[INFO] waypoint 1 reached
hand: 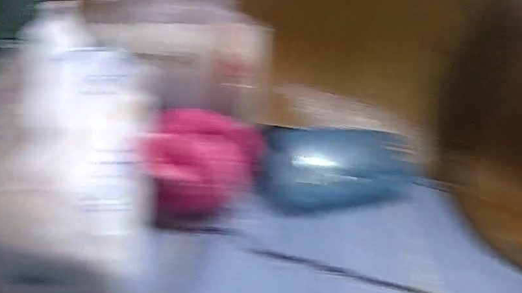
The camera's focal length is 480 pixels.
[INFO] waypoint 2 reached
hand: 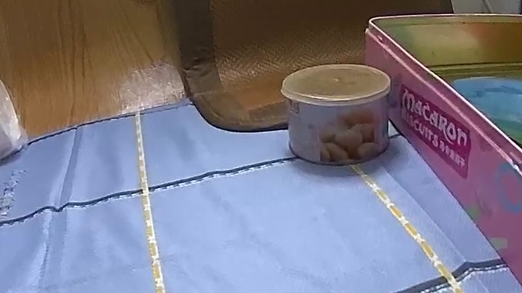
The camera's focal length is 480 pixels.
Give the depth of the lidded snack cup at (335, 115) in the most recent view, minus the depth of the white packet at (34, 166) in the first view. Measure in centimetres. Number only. 19.4
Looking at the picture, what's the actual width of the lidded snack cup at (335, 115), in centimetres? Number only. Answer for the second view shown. 7.4
